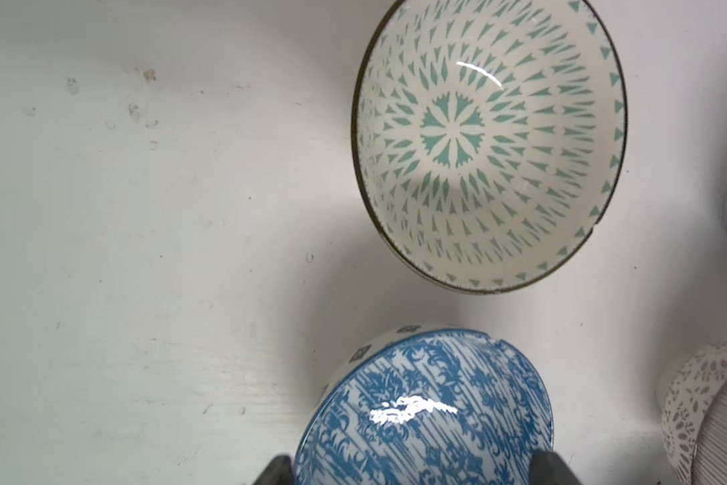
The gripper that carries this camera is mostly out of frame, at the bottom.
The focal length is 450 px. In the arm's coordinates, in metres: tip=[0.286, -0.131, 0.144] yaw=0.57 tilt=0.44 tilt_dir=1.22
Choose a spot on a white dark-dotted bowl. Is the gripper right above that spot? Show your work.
White dark-dotted bowl: pixel (491, 99)
Going straight down, the gripper lands at: (323, 275)
Error right in the image ≈ 0.083 m
Error up in the image ≈ 0.078 m
Image right, in the arm's axes = (cos(yaw), sin(yaw)) = (cos(0.57), sin(0.57)) = (0.842, 0.540)
Image up, in the arm's axes = (-sin(yaw), cos(yaw)) = (-0.540, 0.842)
Move = error right × image right + error up × image up = 0.083 × (0.842, 0.540) + 0.078 × (-0.540, 0.842) = (0.028, 0.110) m
Goal = tip + move = (0.286, -0.131) + (0.028, 0.110) = (0.314, -0.021) m
Length of the move = √(0.028² + 0.110²) = 0.114 m
Lined up (within 0.02 m)? 0.114 ≥ 0.02, so no
